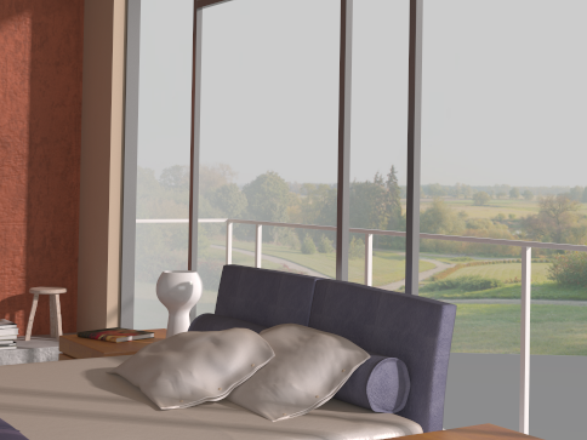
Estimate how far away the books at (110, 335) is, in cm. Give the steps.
Edge pixels: (77, 334), (154, 334)
Actual size ≈ 37.9 cm
Size in pixels = 154 - 77 = 77 px
Focal length ≈ 1080 px
Depth = focal length * actual size / size in pixels = 1080 * 37.9 / 77 = 531.6 cm
